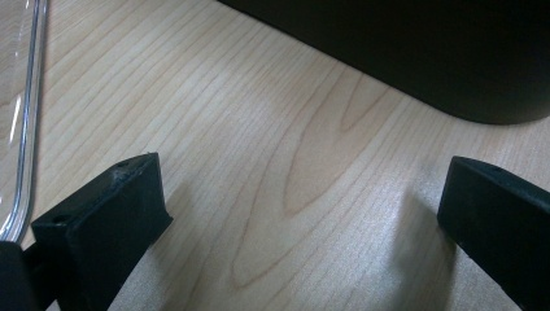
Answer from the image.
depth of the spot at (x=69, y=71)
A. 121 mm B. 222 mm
A. 121 mm
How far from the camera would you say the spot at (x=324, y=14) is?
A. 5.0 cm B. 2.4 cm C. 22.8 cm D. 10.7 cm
D. 10.7 cm
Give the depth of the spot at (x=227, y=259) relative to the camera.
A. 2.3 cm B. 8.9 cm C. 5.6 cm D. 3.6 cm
B. 8.9 cm
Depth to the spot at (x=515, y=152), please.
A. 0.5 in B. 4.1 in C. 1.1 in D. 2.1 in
B. 4.1 in
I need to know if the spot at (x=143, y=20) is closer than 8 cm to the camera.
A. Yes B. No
B. No
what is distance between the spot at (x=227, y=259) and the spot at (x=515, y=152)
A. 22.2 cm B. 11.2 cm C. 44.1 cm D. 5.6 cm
B. 11.2 cm
